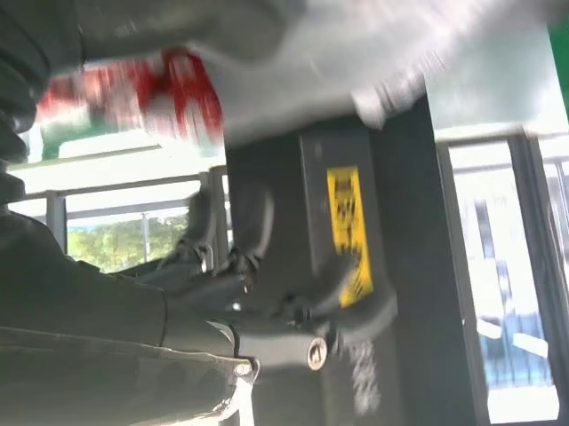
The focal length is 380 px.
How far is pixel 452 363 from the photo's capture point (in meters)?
0.310

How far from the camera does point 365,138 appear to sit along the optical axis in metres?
0.337

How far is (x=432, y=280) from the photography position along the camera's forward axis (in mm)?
321

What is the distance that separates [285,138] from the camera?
0.334m

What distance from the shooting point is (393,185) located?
1.090 ft

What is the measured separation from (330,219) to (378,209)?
0.043 m

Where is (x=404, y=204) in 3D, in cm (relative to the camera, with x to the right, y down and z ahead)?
(10.4, -0.7, 33.0)

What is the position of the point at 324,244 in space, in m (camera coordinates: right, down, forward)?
(0.034, 0.026, 0.320)

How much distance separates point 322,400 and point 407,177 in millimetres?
199

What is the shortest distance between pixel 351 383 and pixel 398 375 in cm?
3.9

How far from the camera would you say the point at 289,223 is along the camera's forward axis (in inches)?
12.74

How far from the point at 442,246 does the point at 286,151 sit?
157 mm

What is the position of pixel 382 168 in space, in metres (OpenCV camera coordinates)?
(0.086, -0.039, 0.334)

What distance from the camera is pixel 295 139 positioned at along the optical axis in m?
0.334

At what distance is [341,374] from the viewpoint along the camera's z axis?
11.95 inches

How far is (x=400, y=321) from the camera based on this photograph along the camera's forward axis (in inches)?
12.38

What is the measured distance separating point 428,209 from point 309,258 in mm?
113

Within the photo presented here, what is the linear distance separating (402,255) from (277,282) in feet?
0.354
